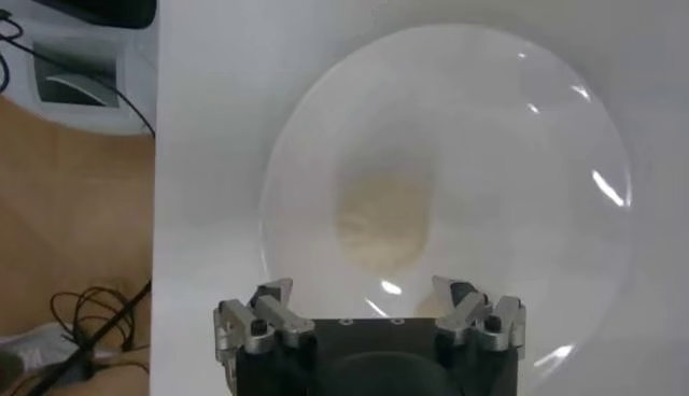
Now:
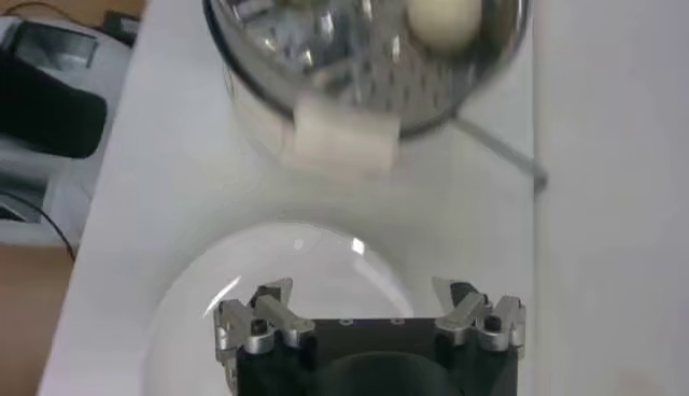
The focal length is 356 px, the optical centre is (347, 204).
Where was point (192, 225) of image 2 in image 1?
[298, 57]
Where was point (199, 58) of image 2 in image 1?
out of view
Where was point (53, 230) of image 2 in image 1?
[135, 115]
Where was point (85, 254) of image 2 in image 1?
[168, 103]
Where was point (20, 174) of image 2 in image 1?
[89, 54]
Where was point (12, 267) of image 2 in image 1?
[107, 158]
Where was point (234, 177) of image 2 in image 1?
out of view
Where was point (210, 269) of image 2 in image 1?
[331, 117]
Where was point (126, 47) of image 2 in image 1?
out of view
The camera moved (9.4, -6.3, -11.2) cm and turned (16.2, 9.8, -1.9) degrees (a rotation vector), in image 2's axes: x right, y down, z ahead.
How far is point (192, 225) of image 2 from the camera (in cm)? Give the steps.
Same point in image 1: (298, 57)
Lens distortion: small
With the camera's turn undone = (298, 57) rotated by (-16.2, -9.8, 1.9) degrees = (243, 160)
Parallax in y = 160 − 225 = -65 px
Pixels from centre = 160 − 204 = -44 px
Depth = (focal length × move down − pixels from centre × move ahead) / parallax = (356 × (-6.3) − (-44) × (-11.2)) / (-65) = (-2242.8 − 492.8) / (-65) = -2735.6 / (-65) = 42.1 cm
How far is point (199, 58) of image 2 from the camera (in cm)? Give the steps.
Same point in image 1: out of view, so can't triangulate
Depth by eye ≈ 46.1 cm
